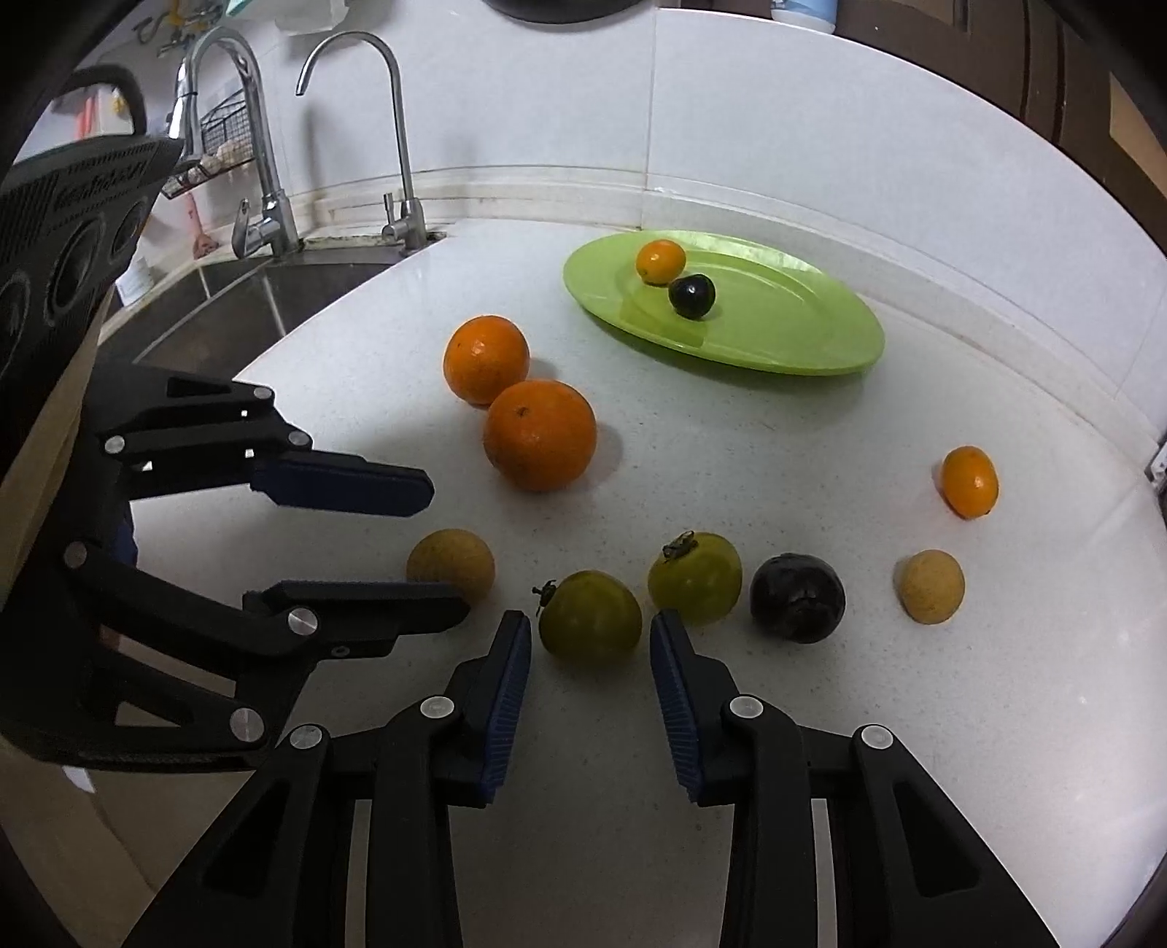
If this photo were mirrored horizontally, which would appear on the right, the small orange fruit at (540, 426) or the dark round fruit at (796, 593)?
the small orange fruit

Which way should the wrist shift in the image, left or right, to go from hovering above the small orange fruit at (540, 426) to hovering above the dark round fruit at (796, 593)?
right

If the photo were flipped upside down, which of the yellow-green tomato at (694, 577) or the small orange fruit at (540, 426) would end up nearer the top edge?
the yellow-green tomato

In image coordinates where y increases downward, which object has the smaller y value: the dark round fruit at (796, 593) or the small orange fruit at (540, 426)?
the small orange fruit

